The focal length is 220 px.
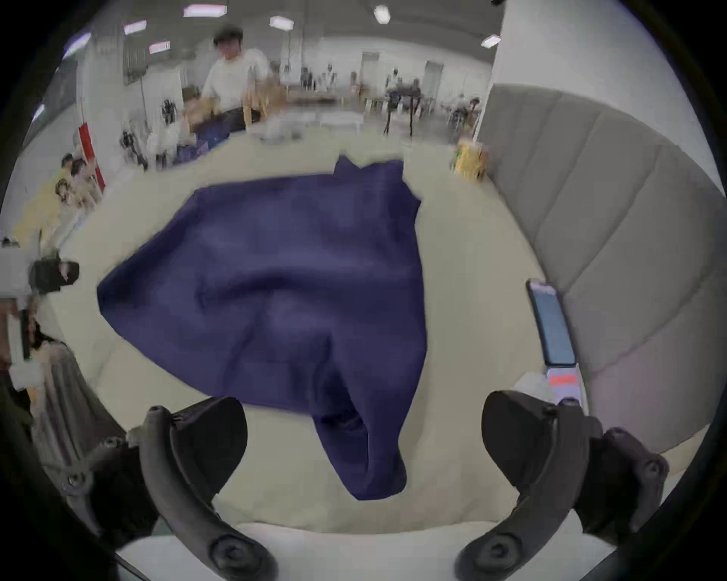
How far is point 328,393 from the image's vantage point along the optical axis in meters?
0.178

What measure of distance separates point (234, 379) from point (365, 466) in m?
0.148

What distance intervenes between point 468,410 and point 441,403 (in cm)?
3.3

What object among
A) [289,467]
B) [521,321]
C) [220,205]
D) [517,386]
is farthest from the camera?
[220,205]

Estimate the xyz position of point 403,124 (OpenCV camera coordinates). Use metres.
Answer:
(0.535, -2.218, 2.269)

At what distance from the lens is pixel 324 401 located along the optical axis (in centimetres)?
17.4

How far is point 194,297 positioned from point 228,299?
5.8 centimetres

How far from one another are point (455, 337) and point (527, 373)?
0.118 meters

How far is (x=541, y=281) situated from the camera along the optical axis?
0.323 m

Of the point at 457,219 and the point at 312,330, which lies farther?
the point at 457,219

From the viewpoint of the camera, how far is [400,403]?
0.172m

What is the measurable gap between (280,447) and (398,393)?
0.123 metres

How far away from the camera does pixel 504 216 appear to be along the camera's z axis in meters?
0.450

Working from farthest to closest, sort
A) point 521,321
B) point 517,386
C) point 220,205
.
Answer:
1. point 220,205
2. point 521,321
3. point 517,386

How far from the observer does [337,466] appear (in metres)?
0.141

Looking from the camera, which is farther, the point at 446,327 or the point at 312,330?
the point at 446,327

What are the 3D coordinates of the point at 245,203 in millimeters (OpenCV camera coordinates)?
(-222, -165, 346)

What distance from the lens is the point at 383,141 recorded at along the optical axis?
0.710 meters

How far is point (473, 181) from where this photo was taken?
0.563 m

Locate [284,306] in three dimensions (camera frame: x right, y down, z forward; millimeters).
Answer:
(-87, 17, 227)

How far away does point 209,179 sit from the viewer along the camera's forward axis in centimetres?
45.5

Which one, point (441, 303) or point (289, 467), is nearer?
point (289, 467)

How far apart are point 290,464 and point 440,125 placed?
6.191m
